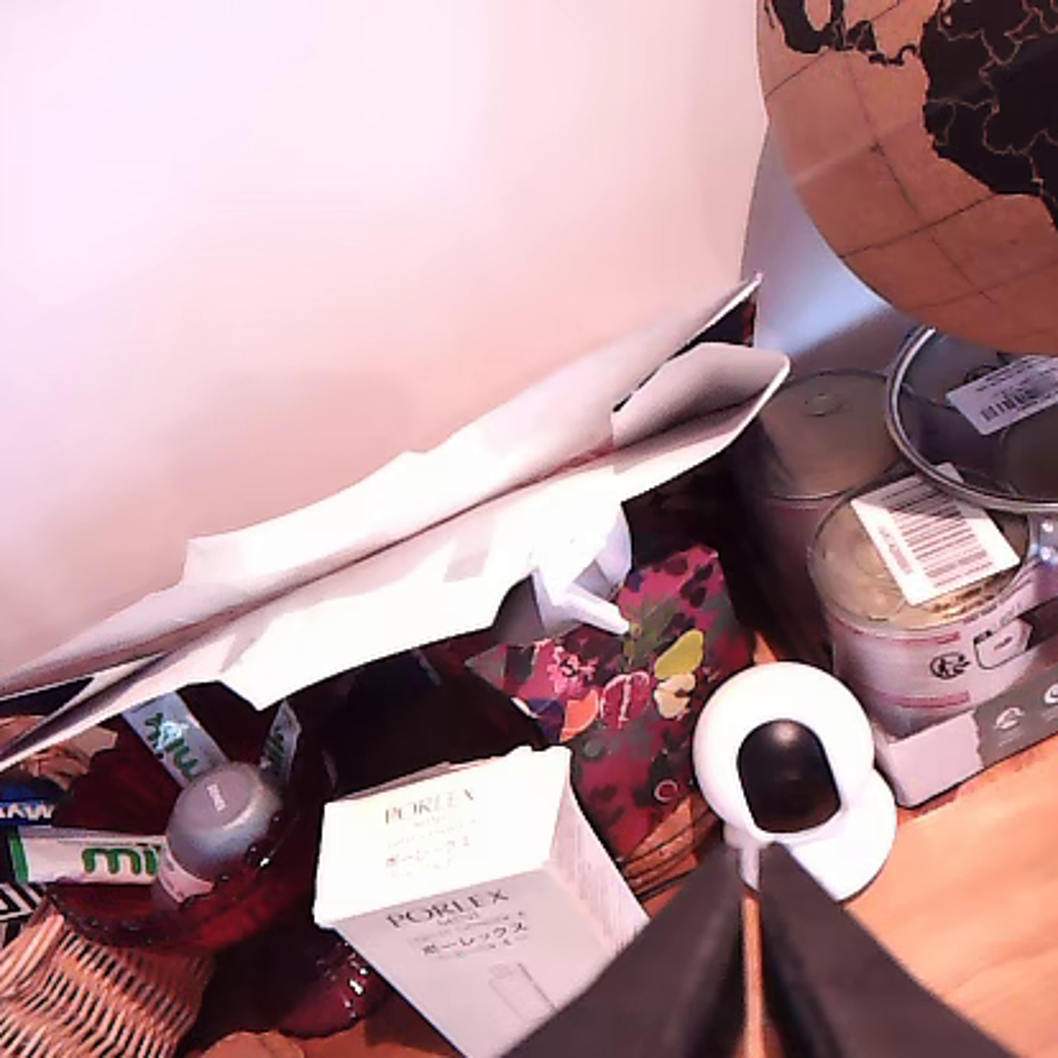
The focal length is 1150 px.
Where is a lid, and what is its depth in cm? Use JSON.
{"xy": [813, 445], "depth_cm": 60.5}
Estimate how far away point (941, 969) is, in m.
0.525
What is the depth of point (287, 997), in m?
0.586
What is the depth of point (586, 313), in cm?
61.3
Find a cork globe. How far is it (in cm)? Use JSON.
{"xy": [1054, 177], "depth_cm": 36.9}
